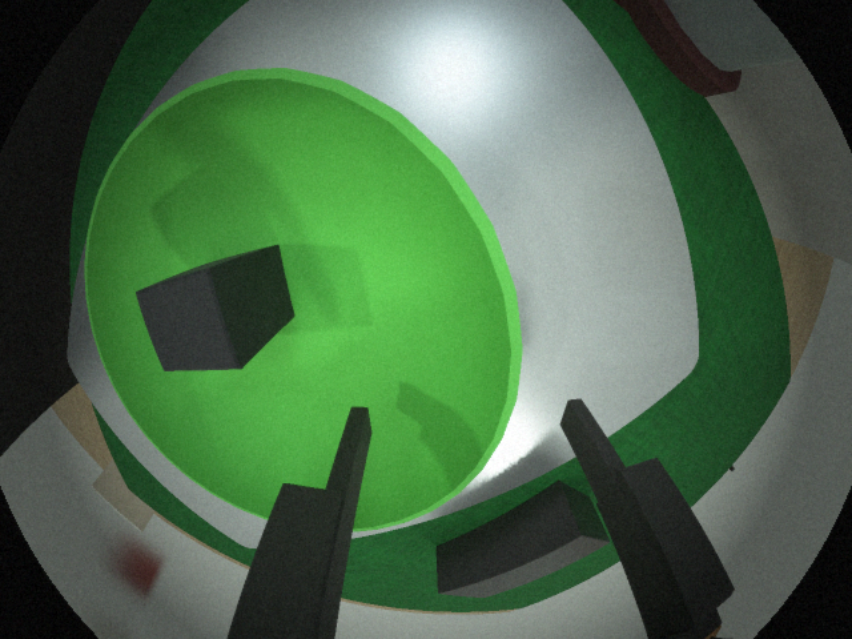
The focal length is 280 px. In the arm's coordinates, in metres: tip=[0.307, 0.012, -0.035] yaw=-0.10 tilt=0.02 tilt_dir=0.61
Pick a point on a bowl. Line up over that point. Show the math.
Bowl: at (353, 278)
Going straight down, the gripper lands at: (461, 373)
Error right in the image ≈ -0.044 m
Error up in the image ≈ 0.046 m
Image right, in the arm's axes = (cos(yaw), sin(yaw)) = (cos(-0.10), sin(-0.10)) = (0.995, -0.100)
Image up, in the arm's axes = (-sin(yaw), cos(yaw)) = (0.100, 0.995)
Move = error right × image right + error up × image up = -0.044 × (0.995, -0.100) + 0.046 × (0.100, 0.995) = (-0.039, 0.050) m
Goal = tip + move = (0.307, 0.012) + (-0.039, 0.050) = (0.268, 0.062) m
Distance to move = √((-0.039)² + 0.050²) = 0.063 m
Already lined up (within 0.02 m)? 0.063 ≥ 0.02, so no
